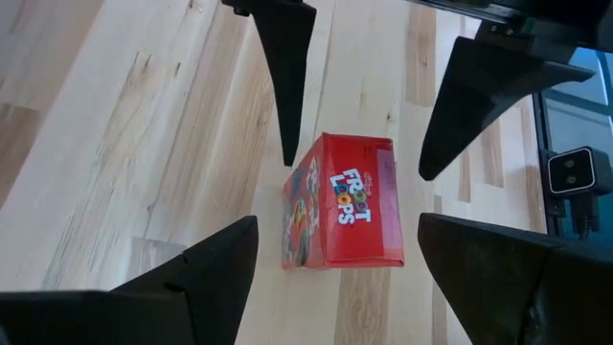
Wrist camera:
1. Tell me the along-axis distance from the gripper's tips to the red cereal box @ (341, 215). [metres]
About 0.047 meters
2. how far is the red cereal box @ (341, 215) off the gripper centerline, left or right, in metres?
0.006 meters to the right
